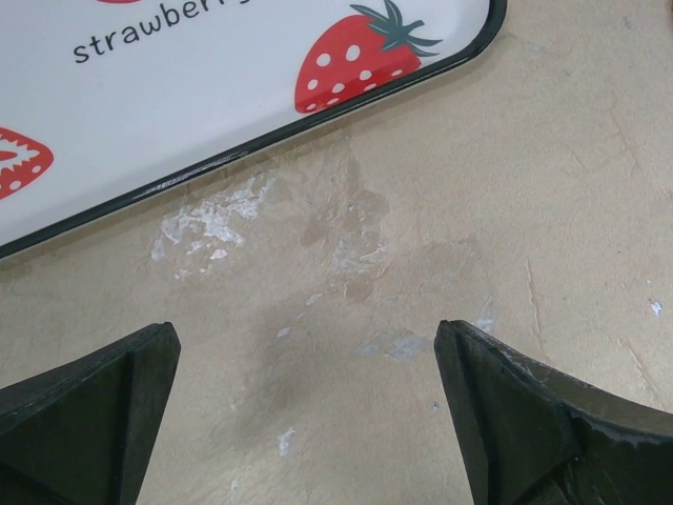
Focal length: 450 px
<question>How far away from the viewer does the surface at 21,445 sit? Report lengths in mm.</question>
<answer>Approx. 74 mm</answer>
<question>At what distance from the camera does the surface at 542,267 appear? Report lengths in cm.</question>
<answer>Approx. 22.7 cm</answer>
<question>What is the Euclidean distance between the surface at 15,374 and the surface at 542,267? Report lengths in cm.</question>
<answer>Approx. 27.3 cm</answer>
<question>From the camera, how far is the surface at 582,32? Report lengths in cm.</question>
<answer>Approx. 25.0 cm</answer>
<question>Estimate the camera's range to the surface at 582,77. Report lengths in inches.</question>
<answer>Approx. 9.7 in</answer>
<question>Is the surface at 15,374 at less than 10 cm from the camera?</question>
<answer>No</answer>
